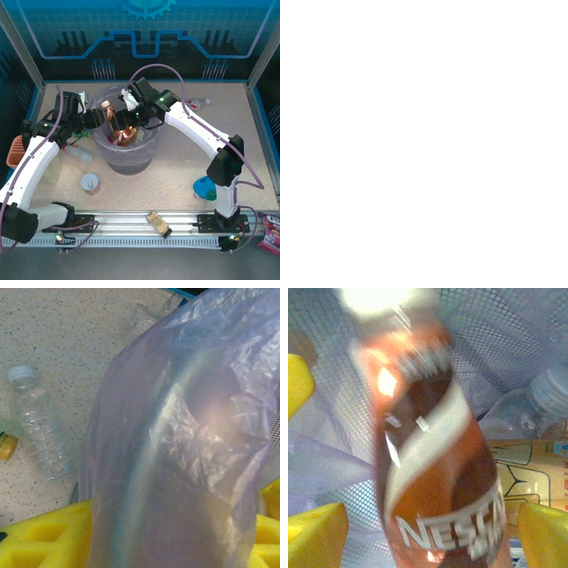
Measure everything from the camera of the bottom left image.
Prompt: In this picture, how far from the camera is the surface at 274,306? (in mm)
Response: approximately 68 mm

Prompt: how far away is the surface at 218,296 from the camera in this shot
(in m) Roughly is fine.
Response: approximately 0.07 m

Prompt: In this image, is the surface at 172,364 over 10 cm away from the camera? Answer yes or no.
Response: no

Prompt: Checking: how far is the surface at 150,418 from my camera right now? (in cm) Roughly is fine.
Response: approximately 6 cm

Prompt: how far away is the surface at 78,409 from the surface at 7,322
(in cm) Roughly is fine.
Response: approximately 16 cm

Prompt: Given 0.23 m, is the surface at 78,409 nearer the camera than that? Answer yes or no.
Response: no

